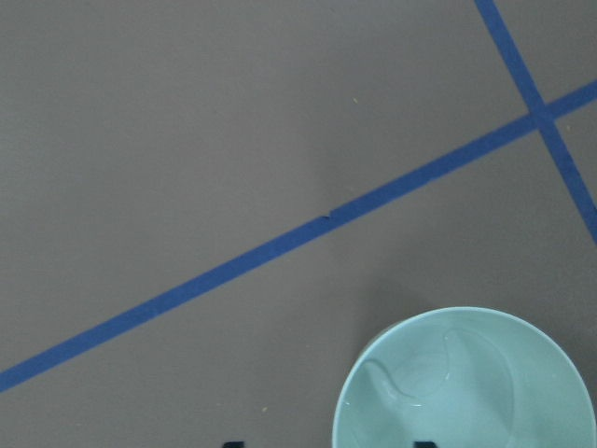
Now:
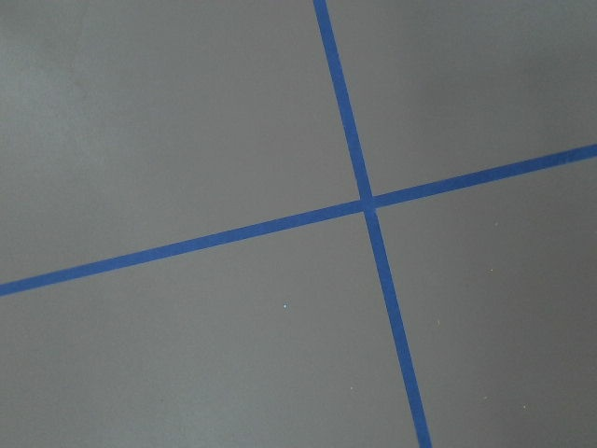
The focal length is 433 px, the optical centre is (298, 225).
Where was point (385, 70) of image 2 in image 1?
out of view
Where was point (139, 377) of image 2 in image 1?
out of view
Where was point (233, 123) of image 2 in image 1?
out of view
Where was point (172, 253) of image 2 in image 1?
out of view
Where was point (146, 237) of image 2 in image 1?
out of view
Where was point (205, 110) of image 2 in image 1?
out of view
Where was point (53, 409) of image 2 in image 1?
out of view
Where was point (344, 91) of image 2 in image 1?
out of view
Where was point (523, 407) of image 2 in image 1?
out of view
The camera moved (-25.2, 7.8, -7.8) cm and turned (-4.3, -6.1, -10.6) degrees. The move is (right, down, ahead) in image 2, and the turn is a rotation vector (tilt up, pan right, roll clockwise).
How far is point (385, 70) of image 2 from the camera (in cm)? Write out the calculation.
Same point in image 1: out of view, so can't triangulate
Depth ≈ 35.5 cm
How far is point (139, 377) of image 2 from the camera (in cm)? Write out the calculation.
Same point in image 1: out of view, so can't triangulate
Depth ≈ 37.9 cm
